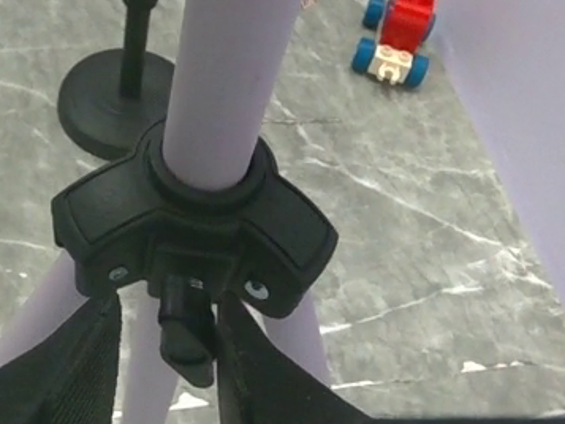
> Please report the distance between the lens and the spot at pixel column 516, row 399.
478 millimetres
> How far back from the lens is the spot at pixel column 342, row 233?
521 millimetres
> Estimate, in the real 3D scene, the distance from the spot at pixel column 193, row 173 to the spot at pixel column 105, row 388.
46 millimetres
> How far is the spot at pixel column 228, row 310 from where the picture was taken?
130 millimetres
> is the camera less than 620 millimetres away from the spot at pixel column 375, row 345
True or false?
true
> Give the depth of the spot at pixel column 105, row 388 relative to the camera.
123 millimetres
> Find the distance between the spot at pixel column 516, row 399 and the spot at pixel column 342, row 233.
161 millimetres
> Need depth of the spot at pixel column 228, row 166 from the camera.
140 millimetres
